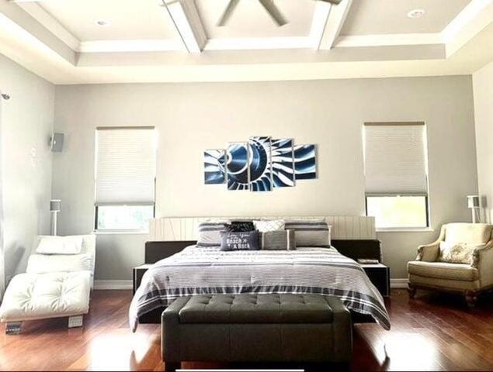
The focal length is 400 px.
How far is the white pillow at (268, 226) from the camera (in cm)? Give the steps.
Opposite edges: (254, 226), (284, 225)
Real size ≈ 37.9 cm
Apparent size = √((284 − 254)² + (226 − 225)²) = 30 px
Depth = focal length × real size ÷ apparent size = 400 × 37.9 ÷ 30 = 505.3 cm
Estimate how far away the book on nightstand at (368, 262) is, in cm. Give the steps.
Opposite edges: (357, 261), (379, 261)
Real size ≈ 27.9 cm
Apparent size = 379 − 357 = 22 px
Depth = focal length × real size ÷ apparent size = 400 × 27.9 ÷ 22 = 507.3 cm
